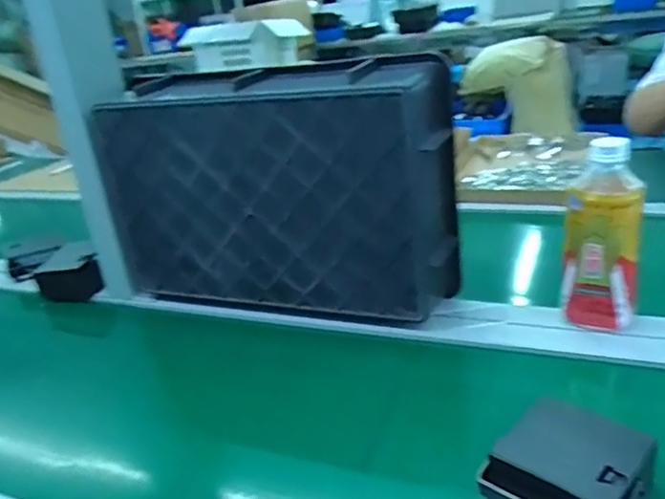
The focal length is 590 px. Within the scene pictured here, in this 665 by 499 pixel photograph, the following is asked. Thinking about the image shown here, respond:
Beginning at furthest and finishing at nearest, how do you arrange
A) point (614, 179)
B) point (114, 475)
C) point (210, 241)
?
point (114, 475) → point (210, 241) → point (614, 179)

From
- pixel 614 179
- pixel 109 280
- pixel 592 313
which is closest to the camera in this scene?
pixel 614 179

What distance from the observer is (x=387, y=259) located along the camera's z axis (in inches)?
23.53

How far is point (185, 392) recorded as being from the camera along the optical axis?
943 mm

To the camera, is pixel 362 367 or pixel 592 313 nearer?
pixel 592 313

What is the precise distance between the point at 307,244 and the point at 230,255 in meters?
0.099

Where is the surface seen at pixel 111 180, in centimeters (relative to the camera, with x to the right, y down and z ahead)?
(-26.7, -8.4, 71.8)

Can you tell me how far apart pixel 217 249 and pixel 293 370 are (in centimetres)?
34.8

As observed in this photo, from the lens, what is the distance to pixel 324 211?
2.015 ft

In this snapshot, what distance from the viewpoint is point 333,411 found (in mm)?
975

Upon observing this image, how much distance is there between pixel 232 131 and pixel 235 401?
51.4cm

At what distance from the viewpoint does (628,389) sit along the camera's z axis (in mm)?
646

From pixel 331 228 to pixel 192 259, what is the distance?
19.0cm

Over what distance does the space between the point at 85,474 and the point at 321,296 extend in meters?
0.507

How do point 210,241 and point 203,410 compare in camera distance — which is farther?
point 203,410

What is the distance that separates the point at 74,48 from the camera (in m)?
0.725

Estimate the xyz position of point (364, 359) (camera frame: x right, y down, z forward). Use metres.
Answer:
(0.051, 0.175, 0.942)

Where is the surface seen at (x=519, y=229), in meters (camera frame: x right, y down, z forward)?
(0.369, -0.039, 1.173)

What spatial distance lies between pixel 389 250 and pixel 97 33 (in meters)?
0.474

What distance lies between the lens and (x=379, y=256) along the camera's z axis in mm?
601

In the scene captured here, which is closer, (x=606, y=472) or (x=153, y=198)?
(x=606, y=472)

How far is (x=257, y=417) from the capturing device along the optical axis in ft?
3.197

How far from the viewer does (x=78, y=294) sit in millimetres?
848
